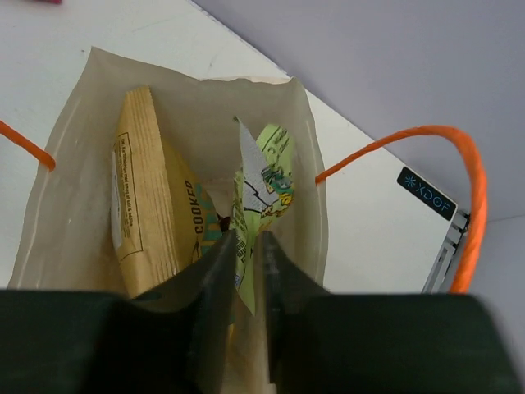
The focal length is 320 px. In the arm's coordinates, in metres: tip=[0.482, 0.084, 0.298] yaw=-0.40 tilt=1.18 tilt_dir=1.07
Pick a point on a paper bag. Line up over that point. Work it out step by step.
Paper bag: pixel (66, 252)
Going straight down, the gripper lands at: (249, 237)
Offset right in the picture ≈ -0.090 m
Offset up in the picture ≈ -0.005 m
Picture right, in the arm's axes = (cos(yaw), sin(yaw)) = (cos(-0.40), sin(-0.40)) = (0.921, -0.389)
Picture up, in the arm's axes = (-sin(yaw), cos(yaw)) = (0.389, 0.921)
Move = offset right × picture right + offset up × picture up = -0.090 × (0.921, -0.389) + (-0.005) × (0.389, 0.921) = (-0.085, 0.030) m
New position = tip + move = (0.482, 0.084) + (-0.085, 0.030) = (0.397, 0.114) m
Distance to move = √((-0.085)² + 0.030²) = 0.090 m
Lined up already (within 0.02 m)? 0.090 ≥ 0.02, so no
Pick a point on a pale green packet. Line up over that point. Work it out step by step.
Pale green packet: pixel (263, 196)
Going straight down, the gripper lands at: (249, 237)
Offset right in the picture ≈ 0.004 m
Offset up in the picture ≈ 0.018 m
Picture right, in the arm's axes = (cos(yaw), sin(yaw)) = (cos(-0.40), sin(-0.40)) = (0.921, -0.389)
Picture up, in the arm's axes = (-sin(yaw), cos(yaw)) = (0.389, 0.921)
Move = offset right × picture right + offset up × picture up = 0.004 × (0.921, -0.389) + 0.018 × (0.389, 0.921) = (0.011, 0.015) m
New position = tip + move = (0.482, 0.084) + (0.011, 0.015) = (0.493, 0.099) m
Distance to move = √(0.011² + 0.015²) = 0.019 m
Lined up already (within 0.02 m)? 0.019 < 0.02, so yes
